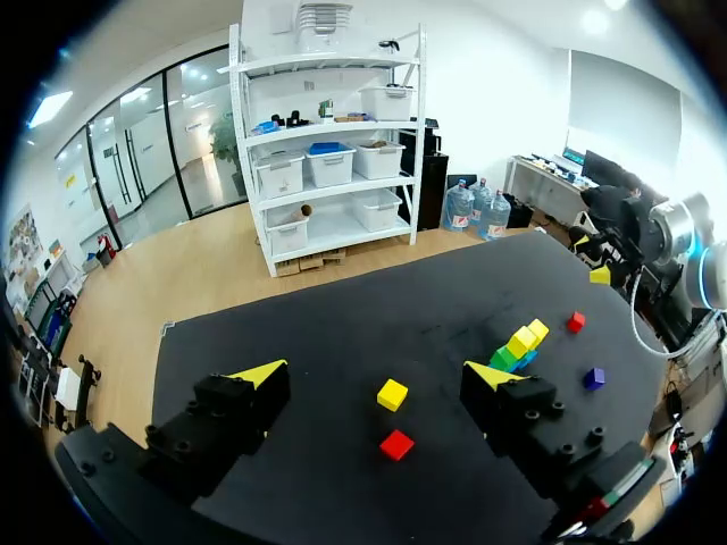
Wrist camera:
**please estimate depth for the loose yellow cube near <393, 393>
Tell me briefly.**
About 29 cm from the camera.

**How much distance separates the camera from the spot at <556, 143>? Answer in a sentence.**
It's 213 cm away.

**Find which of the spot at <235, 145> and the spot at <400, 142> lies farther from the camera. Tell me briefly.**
The spot at <235, 145>.

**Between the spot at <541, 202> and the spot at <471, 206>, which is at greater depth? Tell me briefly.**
The spot at <541, 202>.

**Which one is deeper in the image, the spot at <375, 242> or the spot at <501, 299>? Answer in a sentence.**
The spot at <375, 242> is farther.

